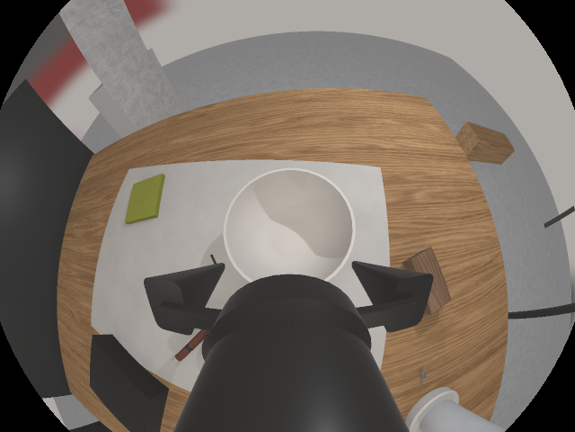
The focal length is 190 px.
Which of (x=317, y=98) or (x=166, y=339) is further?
(x=317, y=98)

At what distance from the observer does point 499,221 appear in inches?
34.53

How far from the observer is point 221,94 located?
166.0cm

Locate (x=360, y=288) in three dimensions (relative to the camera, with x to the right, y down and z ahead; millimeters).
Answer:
(88, 87, 206)

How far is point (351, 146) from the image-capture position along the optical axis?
0.943 ft

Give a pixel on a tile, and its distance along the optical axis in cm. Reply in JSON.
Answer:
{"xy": [145, 200], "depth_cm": 27.5}

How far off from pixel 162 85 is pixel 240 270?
59.20 inches

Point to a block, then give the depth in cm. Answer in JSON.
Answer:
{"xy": [438, 285], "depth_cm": 16.8}

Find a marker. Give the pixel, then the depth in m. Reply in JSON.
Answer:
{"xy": [190, 346], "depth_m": 0.181}

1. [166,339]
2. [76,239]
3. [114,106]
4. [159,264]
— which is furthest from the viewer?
[114,106]

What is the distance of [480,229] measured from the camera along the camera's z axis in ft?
0.69

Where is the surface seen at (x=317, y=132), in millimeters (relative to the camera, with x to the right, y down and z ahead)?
(52, -143, 304)

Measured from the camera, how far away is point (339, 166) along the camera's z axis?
0.896 feet

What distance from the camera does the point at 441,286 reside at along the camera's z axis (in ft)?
0.55

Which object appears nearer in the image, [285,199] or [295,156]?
[285,199]

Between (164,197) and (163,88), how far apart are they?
129.7 cm

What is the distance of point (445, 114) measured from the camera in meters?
1.36

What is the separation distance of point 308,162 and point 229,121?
0.638 ft

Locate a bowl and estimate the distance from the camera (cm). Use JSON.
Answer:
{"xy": [289, 226], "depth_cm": 24.0}

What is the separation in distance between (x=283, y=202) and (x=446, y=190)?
0.911 ft

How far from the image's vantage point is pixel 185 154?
0.32m
